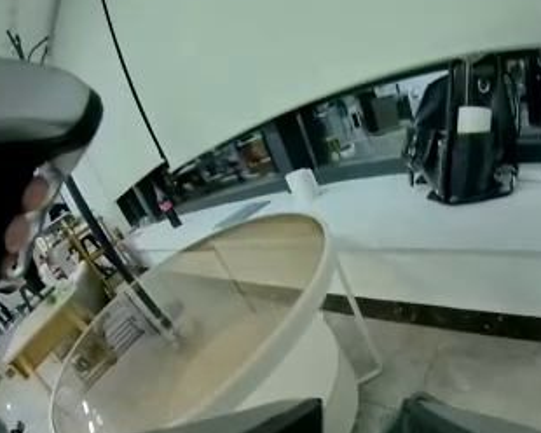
(1) depth of the point at <339, 61>
Measure in inches.
Solution: Relative to the camera, the point at <339, 61> sits at a depth of 26.5 in.
(2) The point at <414, 212> and the point at <283, 102>: which is further from the camera?
Solution: Of the point at <414, 212> and the point at <283, 102>, the more remote from the camera is the point at <283, 102>.
(3) I'm checking: the point at <437, 306> further than 30 in from the camera?
Solution: nope
(4) Which is nearer in depth, the point at <512, 348> or the point at <491, 402>?
Solution: In this photo, of the point at <512, 348> and the point at <491, 402>, the one closer to the camera is the point at <491, 402>.
(5) Please report the distance between the lens and the point at <404, 189>. Measure in inches.
Solution: Measured from the camera, the point at <404, 189> is 26.0 in away.
